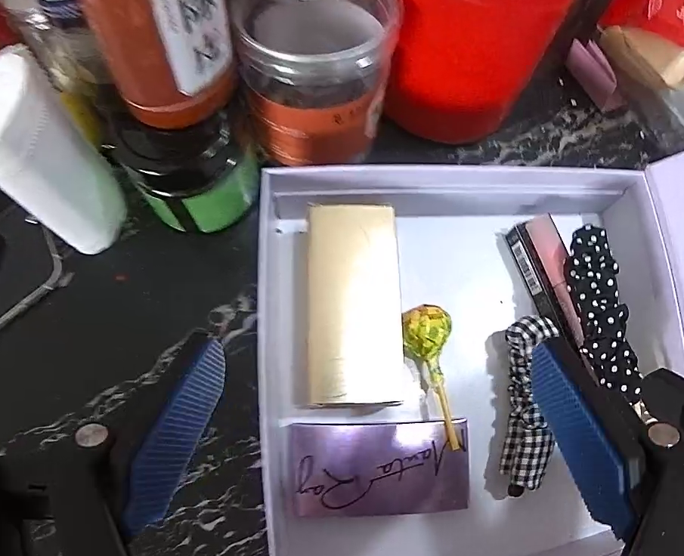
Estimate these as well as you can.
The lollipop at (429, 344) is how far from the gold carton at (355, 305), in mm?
Just about 45 millimetres.
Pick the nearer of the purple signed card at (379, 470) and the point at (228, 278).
The purple signed card at (379, 470), it seems.
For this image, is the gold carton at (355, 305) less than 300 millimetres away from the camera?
yes
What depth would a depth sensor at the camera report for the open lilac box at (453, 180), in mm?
Around 231 millimetres.
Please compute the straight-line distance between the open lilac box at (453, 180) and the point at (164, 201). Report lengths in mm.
The distance is about 149 millimetres.
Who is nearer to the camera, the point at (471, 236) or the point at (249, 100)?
Looks like the point at (249, 100).
